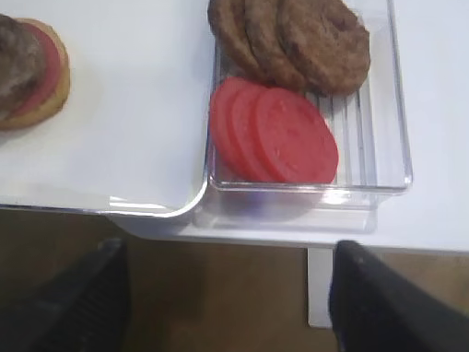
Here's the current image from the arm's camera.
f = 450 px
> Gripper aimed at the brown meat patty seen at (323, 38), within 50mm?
No.
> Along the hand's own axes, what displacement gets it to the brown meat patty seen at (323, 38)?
Right 69mm, up 43mm, forward 245mm.
